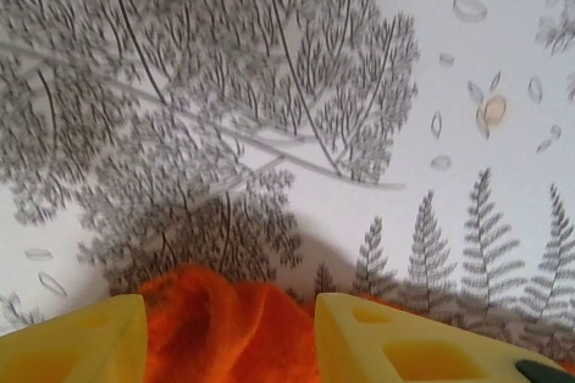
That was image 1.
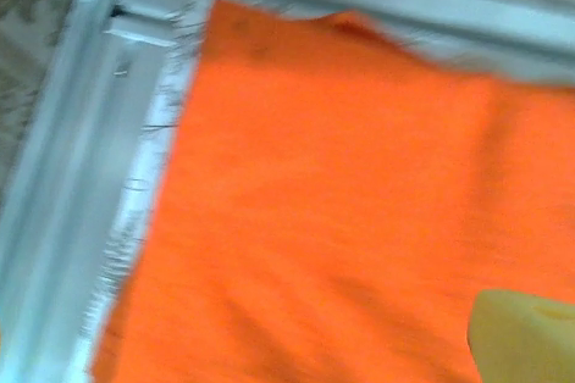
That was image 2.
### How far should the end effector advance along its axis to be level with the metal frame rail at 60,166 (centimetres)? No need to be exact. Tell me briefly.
About 16cm along the axis.

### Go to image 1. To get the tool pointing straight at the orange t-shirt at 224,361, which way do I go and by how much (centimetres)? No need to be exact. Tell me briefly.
0cm left and 2cm down, roughly.

